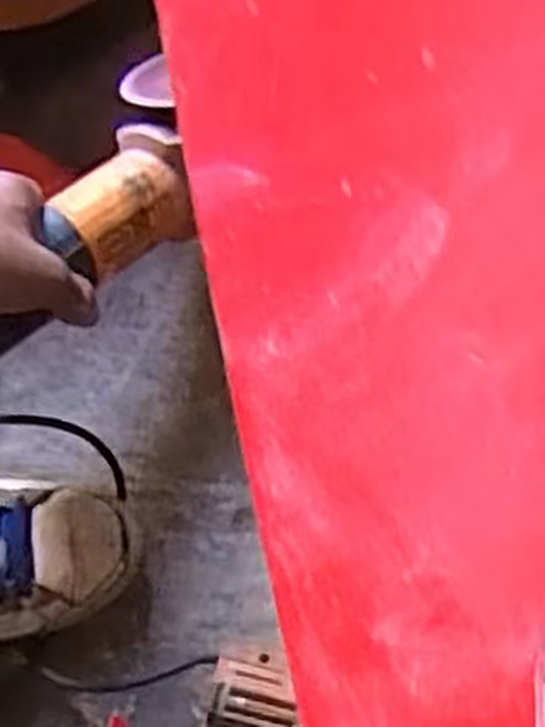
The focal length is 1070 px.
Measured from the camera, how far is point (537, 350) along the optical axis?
5.81 inches

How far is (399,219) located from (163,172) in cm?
52.7

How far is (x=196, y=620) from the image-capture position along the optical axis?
0.696m

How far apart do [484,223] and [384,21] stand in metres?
0.044

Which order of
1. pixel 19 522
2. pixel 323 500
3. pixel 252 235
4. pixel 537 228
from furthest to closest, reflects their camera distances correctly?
1. pixel 19 522
2. pixel 252 235
3. pixel 323 500
4. pixel 537 228

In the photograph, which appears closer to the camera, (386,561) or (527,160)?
(527,160)

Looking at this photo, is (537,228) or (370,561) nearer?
(537,228)

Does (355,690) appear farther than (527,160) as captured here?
Yes

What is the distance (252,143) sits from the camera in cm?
21.7

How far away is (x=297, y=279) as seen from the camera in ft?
0.666

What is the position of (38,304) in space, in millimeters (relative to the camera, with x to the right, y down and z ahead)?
(-127, -30, 596)

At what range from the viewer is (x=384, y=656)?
0.589ft

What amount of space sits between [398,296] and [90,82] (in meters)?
0.698

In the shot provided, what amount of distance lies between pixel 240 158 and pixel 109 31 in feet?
2.128

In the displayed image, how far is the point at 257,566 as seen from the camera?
0.701m

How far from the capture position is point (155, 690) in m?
0.681

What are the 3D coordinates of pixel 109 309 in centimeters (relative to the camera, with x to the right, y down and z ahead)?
(-11.7, -3.6, 79.0)

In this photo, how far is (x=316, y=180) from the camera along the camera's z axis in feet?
0.655

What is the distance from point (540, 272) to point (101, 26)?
73.4cm

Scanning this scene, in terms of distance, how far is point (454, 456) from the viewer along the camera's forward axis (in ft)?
0.543

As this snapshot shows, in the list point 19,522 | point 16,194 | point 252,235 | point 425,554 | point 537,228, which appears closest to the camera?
point 537,228

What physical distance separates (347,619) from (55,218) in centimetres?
49.9

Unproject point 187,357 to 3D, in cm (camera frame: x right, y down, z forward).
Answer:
(-6.0, -0.2, 77.1)
